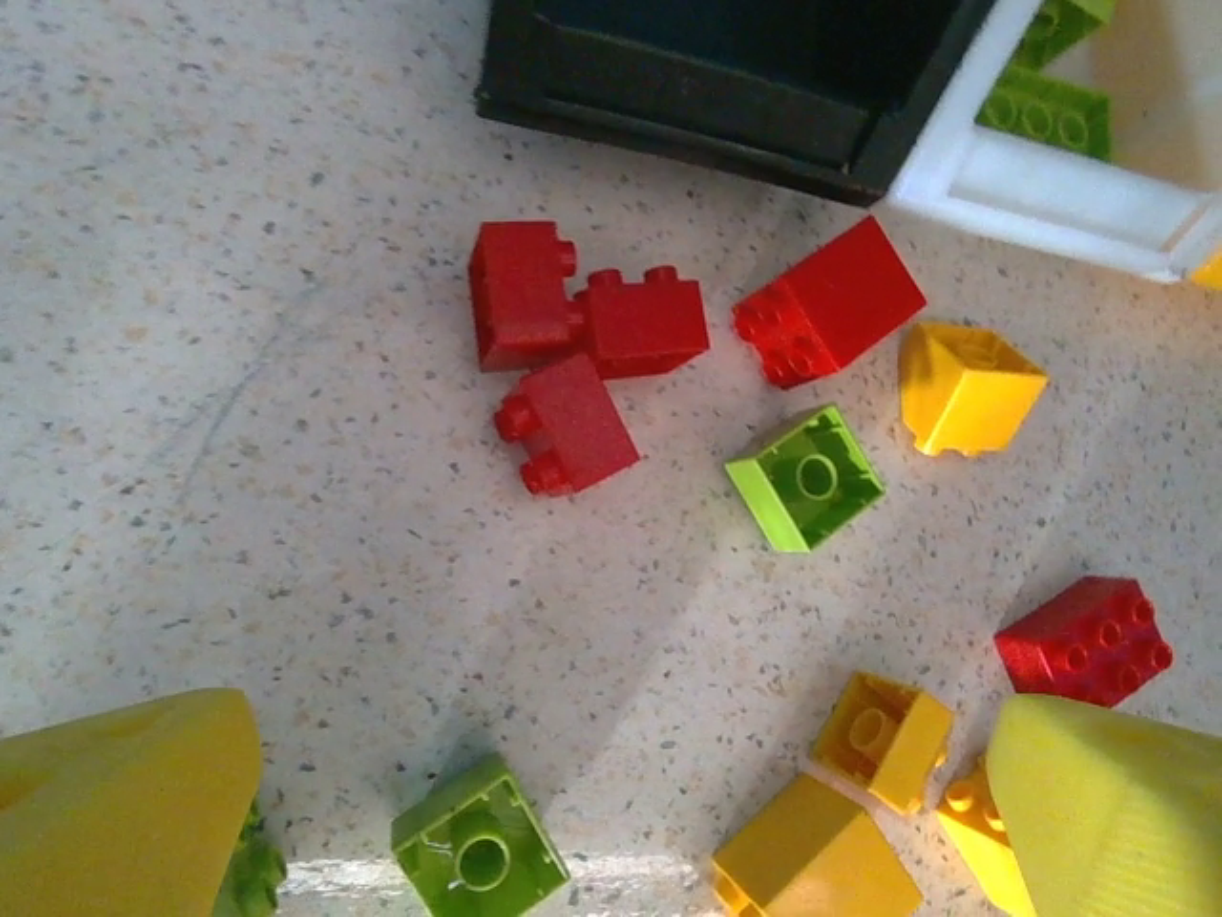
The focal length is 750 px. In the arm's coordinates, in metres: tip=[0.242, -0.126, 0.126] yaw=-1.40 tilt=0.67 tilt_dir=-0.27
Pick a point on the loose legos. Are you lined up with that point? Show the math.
Loose legos: at (566, 425)
Spot straight below the gripper: (487, 631)
Gap right in the image ≈ 0.013 m
Gap up in the image ≈ 0.053 m
Image right, in the arm's axes = (cos(yaw), sin(yaw)) = (cos(-1.40), sin(-1.40)) = (0.170, -0.985)
Image up, in the arm's axes = (-sin(yaw), cos(yaw)) = (0.985, 0.170)
Move = gap right × image right + gap up × image up = 0.013 × (0.170, -0.985) + 0.053 × (0.985, 0.170) = (0.054, -0.004) m
New position = tip + move = (0.242, -0.126) + (0.054, -0.004) = (0.296, -0.130) m
Length of the move = √(0.054² + (-0.004)²) = 0.054 m
Lined up (within 0.02 m)? 0.054 ≥ 0.02, so no
